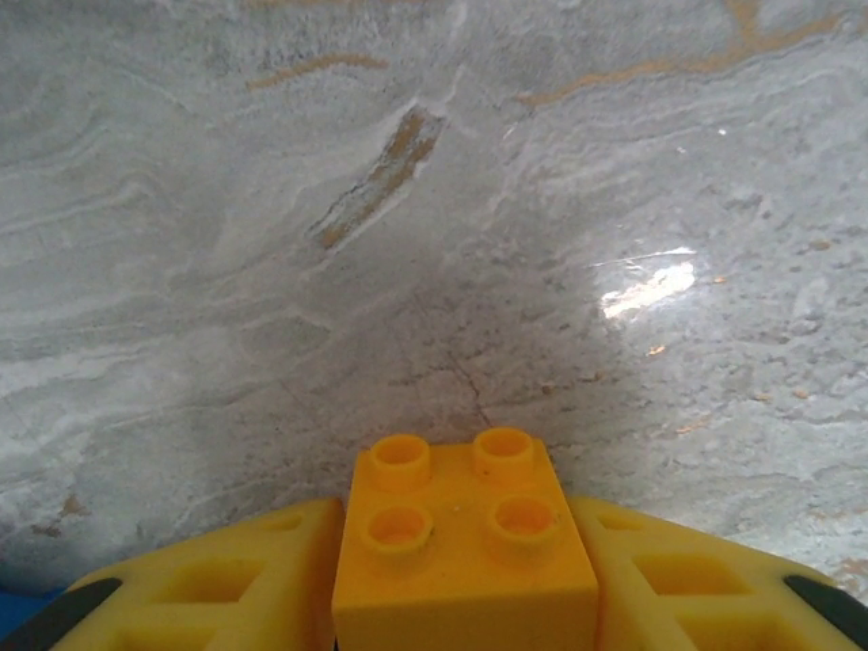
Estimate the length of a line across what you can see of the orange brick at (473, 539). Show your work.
True size ≈ 3.1 cm
Endpoints: (343, 539), (579, 539)
Apparent size = 579 - 343 = 236 px
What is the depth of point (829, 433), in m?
0.094
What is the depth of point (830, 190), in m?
0.078
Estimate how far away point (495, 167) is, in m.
0.074
